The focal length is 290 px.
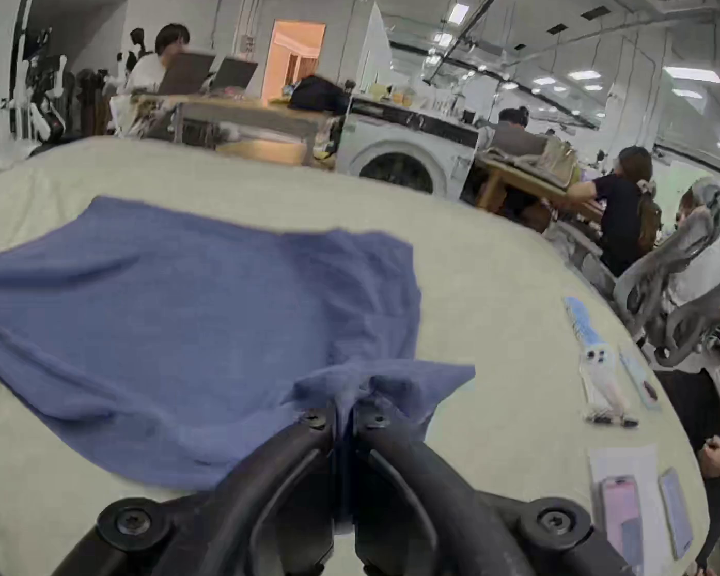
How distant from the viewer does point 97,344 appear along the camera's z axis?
213mm

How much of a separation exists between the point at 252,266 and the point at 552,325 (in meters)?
0.51

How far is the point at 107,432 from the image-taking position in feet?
0.46

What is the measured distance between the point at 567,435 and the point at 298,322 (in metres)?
0.35

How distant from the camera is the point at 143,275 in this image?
0.31 meters

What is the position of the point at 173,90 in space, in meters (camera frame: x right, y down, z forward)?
(-0.824, -0.884, 0.934)

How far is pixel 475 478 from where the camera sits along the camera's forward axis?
21.6 centimetres

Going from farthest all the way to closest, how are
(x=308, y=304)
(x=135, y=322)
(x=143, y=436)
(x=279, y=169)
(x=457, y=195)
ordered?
(x=457, y=195) > (x=279, y=169) > (x=308, y=304) > (x=135, y=322) > (x=143, y=436)

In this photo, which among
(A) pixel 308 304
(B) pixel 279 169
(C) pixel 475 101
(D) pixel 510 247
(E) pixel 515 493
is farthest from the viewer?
(C) pixel 475 101

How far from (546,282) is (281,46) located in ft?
21.32

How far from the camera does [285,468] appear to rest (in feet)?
0.22

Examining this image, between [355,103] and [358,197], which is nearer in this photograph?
[358,197]

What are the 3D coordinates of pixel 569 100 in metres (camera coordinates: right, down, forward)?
(5.451, -4.660, 5.222)

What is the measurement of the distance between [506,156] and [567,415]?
118.4 centimetres

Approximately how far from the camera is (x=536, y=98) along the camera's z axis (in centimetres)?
545.6

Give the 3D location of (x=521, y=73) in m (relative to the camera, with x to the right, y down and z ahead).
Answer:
(4.197, -5.319, 5.358)

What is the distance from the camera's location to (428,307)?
41.0 centimetres

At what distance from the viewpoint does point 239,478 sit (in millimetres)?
62

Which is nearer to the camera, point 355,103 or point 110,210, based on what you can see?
point 110,210

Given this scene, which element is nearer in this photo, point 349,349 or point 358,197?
point 349,349

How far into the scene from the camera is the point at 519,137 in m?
1.31

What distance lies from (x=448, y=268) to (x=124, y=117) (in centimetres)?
200.4

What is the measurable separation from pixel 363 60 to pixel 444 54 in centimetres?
243.0
